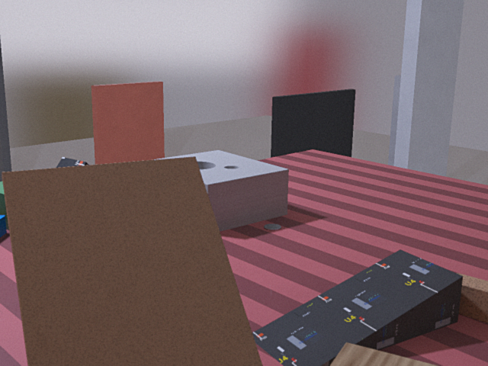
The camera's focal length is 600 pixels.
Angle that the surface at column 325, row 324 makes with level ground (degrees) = 14
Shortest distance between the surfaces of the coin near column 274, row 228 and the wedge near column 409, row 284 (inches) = 8.0
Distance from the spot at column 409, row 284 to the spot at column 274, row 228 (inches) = 10.2
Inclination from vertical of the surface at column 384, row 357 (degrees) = 90
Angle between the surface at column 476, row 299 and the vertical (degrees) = 0
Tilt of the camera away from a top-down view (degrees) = 75
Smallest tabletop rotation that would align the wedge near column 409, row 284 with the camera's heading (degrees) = 58
